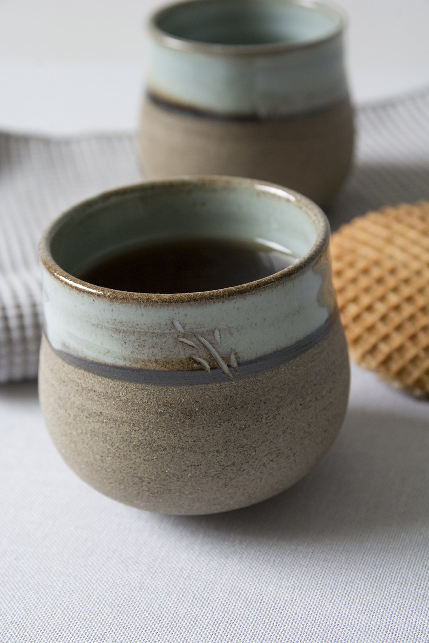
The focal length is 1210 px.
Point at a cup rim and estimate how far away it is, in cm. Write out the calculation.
Pixel: (187, 296)
Endpoints: (41, 258), (329, 229)
Size in pixels = sqrt((329 - 41)^2 + (258 - 229)^2) = 289 px
True size ≈ 7.9 cm
Distance from the camera = focal length * true size / size in pixels = 1210 * 7.9 / 289 = 33.1 cm
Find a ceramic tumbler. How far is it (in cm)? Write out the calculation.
Pixel: (191, 352)
Endpoints: (186, 179), (199, 511)
Size in pixels = sqrt((199 - 186)^2 + (511 - 179)^2) = 332 px
True size ≈ 9.0 cm
Distance from the camera = focal length * true size / size in pixels = 1210 * 9.0 / 332 = 32.8 cm
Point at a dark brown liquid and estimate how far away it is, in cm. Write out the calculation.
Pixel: (190, 265)
Endpoints: (80, 275), (296, 258)
Size in pixels = sqrt((296 - 80)^2 + (275 - 258)^2) = 217 px
True size ≈ 6.8 cm
Distance from the camera = focal length * true size / size in pixels = 1210 * 6.8 / 217 = 37.9 cm
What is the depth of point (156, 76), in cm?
49.4
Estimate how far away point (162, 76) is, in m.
0.488
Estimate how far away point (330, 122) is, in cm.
48.9
